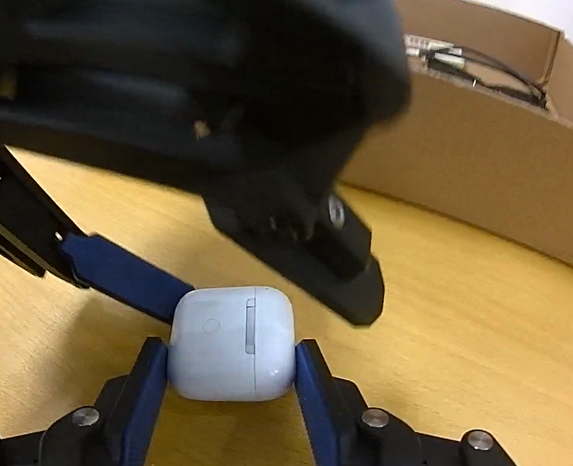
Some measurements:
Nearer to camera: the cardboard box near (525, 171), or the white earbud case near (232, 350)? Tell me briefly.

The white earbud case is the nearer one.

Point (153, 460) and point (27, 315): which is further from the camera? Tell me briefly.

Point (27, 315).

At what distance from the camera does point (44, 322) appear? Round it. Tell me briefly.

It's about 0.14 m away.

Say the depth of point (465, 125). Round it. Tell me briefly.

Around 0.15 m.

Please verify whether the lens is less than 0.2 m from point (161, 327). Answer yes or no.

Yes

